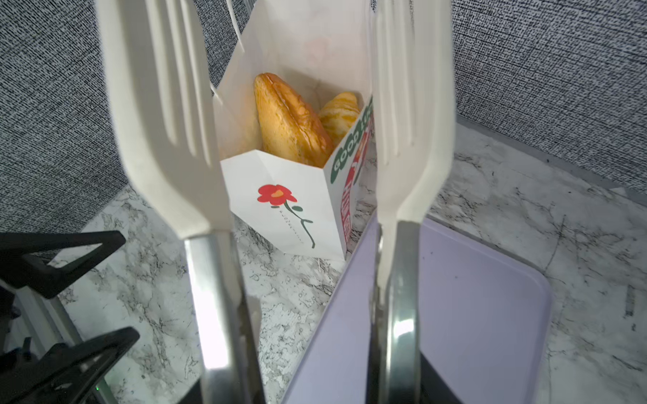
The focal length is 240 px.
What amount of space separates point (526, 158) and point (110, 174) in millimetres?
863

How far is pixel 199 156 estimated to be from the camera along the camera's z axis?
0.206 feet

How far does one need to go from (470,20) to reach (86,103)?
0.70 m

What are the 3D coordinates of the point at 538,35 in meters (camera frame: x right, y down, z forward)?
(0.307, -0.223, 0.340)

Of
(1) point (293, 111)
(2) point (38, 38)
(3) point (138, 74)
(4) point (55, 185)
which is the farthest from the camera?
(4) point (55, 185)

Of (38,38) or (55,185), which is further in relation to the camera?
(55,185)

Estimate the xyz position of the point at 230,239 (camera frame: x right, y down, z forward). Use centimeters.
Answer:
(-2.4, 0.9, 6.2)

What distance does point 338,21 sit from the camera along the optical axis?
266 mm

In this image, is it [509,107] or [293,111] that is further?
[509,107]

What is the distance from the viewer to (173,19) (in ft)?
0.20

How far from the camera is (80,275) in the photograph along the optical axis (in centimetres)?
22.0

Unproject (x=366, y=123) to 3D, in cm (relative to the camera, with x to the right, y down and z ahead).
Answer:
(3.7, -6.4, 20.7)

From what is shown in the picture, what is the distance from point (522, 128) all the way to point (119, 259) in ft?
2.60

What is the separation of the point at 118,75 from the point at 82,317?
0.58 metres

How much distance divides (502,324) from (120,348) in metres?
0.43

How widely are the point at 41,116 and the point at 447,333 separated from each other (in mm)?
749

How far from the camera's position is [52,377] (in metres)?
0.14

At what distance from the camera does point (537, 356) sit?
320 mm

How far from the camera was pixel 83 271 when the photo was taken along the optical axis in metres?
0.22

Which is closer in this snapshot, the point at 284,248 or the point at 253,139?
the point at 253,139

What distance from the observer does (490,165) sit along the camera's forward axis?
1.416ft

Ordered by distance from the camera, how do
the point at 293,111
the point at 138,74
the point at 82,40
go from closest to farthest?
1. the point at 138,74
2. the point at 293,111
3. the point at 82,40

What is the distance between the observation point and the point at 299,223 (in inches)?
11.96
